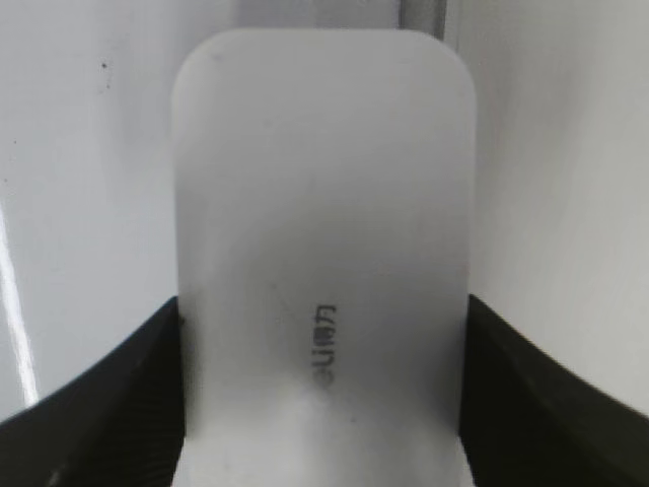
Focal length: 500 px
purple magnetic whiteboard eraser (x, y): not found
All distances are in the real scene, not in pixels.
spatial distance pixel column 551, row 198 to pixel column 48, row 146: 6.8 in
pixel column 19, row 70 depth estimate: 6.3 in
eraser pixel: column 322, row 232
